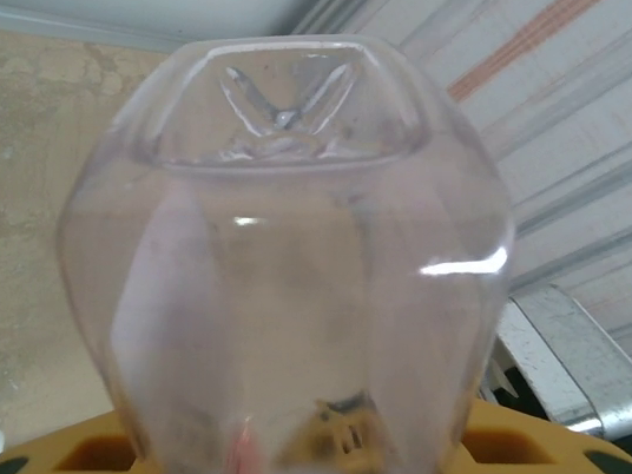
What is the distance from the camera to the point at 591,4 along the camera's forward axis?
0.594 metres

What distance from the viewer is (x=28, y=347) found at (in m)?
0.355

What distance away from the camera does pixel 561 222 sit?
2.163ft

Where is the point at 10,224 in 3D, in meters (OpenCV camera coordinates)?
(-0.268, -0.011, 0.388)

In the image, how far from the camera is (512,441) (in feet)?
0.234

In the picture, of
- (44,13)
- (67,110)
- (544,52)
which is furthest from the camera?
(544,52)

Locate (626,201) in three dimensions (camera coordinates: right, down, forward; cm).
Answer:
(40.5, -4.7, 61.1)

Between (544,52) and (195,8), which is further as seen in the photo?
(195,8)

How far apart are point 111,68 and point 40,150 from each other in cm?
17.0

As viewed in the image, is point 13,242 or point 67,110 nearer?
point 13,242

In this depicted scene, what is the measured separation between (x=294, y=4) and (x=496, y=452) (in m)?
0.888

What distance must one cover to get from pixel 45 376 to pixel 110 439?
1.136 feet

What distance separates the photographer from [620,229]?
62.1 cm

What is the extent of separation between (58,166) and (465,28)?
0.586m

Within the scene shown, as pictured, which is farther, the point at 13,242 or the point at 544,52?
the point at 544,52

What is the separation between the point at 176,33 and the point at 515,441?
0.806 meters

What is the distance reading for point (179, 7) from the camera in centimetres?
70.2

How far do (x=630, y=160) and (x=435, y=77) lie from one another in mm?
291

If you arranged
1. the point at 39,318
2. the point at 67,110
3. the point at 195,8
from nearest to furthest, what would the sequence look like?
1. the point at 39,318
2. the point at 67,110
3. the point at 195,8

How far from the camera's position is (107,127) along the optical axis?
502 mm

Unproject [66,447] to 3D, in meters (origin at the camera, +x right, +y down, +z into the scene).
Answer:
(-0.037, 0.031, 0.066)

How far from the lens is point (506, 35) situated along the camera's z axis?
2.150ft

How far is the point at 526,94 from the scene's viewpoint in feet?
2.151
